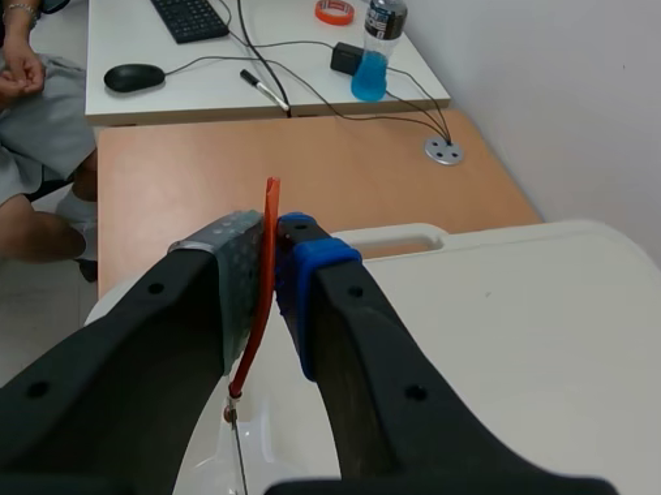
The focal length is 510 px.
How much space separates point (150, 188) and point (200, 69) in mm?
306

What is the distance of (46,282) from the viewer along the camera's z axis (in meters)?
1.41

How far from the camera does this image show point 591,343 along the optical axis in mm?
447

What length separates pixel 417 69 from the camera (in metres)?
1.05

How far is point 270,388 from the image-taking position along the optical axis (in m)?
0.38

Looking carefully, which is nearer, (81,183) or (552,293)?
(552,293)

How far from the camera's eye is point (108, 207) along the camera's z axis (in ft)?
2.37

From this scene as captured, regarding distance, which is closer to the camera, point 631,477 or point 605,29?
point 631,477

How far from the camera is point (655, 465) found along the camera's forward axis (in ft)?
1.27

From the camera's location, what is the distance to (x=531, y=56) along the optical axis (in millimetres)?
800

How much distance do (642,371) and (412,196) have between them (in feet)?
1.49

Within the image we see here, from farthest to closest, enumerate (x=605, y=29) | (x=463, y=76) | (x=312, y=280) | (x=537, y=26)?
(x=463, y=76)
(x=537, y=26)
(x=605, y=29)
(x=312, y=280)

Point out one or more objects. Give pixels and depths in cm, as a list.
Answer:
- thin orange handle (267, 255): 12.4 cm
- bottle (378, 41): 87.6 cm

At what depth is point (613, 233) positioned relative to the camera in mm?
535

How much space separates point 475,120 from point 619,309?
0.58m

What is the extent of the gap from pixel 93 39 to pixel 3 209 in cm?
36.0

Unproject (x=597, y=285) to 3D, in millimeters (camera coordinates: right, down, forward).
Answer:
(253, 36, 488)

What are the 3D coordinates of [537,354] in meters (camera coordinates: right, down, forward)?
(0.173, 0.089, 0.432)
